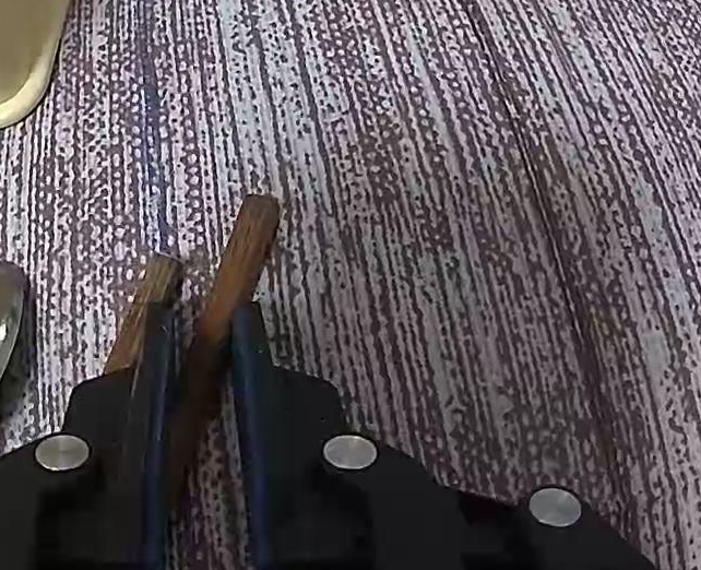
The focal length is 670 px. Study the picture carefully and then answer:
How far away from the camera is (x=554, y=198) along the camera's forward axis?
5.56 inches

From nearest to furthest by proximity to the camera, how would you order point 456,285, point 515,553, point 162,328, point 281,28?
point 515,553, point 162,328, point 456,285, point 281,28

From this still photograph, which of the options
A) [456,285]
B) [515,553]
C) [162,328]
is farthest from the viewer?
[456,285]

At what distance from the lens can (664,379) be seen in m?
0.13

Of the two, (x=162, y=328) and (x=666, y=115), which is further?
(x=666, y=115)

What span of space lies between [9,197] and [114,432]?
0.09 metres

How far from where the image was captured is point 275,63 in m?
0.15

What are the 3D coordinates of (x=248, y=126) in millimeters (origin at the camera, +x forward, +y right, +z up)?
(148, -23, 36)

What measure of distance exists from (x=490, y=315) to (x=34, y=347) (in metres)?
0.09

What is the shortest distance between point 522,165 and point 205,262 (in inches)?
2.82

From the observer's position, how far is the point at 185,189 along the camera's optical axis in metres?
0.14

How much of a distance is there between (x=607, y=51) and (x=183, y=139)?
10.7cm

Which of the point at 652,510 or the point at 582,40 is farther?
the point at 582,40

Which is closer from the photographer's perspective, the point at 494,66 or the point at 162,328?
the point at 162,328

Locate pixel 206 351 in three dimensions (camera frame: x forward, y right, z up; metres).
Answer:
(0.128, -0.027, -0.013)

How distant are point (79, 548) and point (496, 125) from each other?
0.396ft

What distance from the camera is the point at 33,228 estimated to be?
0.14 metres

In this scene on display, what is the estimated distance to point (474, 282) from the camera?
0.445 feet

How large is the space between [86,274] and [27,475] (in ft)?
0.24

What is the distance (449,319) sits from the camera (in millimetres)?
133

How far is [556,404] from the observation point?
0.419 ft

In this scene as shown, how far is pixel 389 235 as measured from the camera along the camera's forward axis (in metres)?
0.14

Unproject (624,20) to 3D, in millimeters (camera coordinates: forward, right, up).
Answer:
(157, 75, 64)
